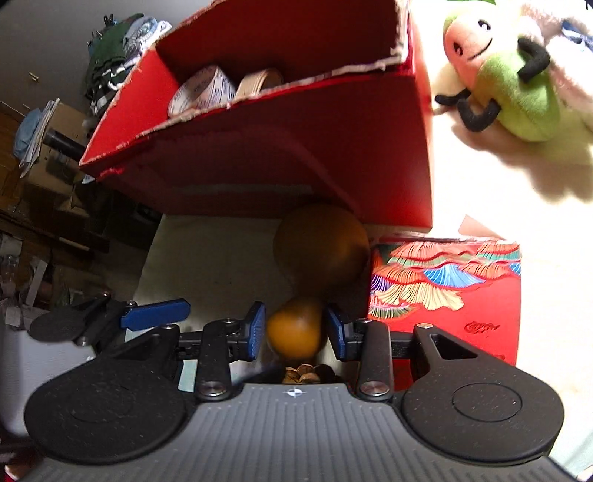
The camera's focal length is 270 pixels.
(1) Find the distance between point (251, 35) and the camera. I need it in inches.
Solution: 9.0in from the camera.
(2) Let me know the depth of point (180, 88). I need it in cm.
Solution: I'd say 28.9cm.
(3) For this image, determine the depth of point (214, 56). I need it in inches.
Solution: Estimated at 10.4in.
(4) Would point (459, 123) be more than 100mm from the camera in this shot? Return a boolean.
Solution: True
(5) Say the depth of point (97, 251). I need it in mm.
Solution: About 2036mm from the camera.
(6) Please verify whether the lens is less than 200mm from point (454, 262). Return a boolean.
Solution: True
